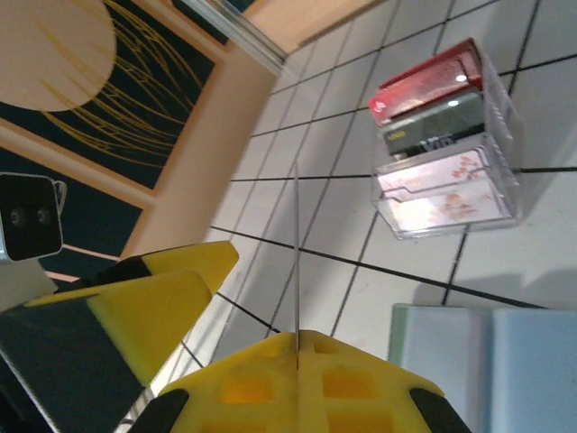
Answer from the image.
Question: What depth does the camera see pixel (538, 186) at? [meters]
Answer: 0.255

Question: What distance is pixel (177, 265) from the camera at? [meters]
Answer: 0.233

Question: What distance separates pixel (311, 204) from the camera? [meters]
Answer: 0.466

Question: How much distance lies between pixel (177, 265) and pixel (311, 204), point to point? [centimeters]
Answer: 25.9

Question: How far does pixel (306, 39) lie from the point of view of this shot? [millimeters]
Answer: 740

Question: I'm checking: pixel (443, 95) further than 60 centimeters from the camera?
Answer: No

